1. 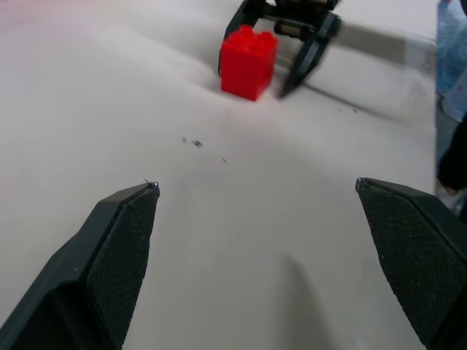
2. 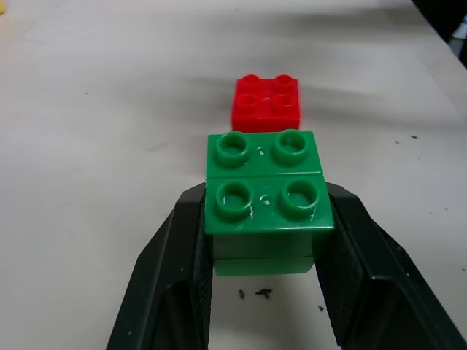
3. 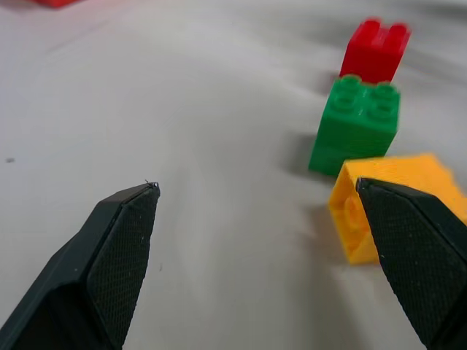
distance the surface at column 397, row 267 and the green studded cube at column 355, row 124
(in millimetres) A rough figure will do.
Approximately 67 millimeters.
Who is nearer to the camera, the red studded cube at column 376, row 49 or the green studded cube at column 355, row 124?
The green studded cube.
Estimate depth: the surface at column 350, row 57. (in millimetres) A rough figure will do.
Approximately 178 millimeters.
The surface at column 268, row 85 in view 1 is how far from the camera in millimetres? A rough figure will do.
Approximately 237 millimeters.
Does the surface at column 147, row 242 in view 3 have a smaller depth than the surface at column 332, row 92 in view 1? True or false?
True.
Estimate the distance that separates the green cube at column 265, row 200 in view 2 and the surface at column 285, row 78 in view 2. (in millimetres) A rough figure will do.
Approximately 85 millimeters.
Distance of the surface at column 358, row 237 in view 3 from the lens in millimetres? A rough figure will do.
Approximately 114 millimeters.
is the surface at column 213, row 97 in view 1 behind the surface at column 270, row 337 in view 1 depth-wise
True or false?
True.
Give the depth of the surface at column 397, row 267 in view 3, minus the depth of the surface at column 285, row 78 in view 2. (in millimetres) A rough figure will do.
-60 millimeters.
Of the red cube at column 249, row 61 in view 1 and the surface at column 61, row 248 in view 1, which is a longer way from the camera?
The red cube at column 249, row 61 in view 1.
